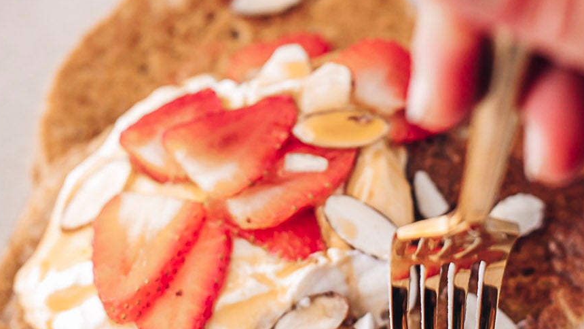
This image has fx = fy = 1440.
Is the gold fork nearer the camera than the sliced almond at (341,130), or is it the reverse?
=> gold fork
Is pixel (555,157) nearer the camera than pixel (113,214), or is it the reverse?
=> pixel (555,157)
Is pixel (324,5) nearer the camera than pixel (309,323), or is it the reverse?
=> pixel (309,323)
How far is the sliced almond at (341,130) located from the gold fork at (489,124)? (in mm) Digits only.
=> 85
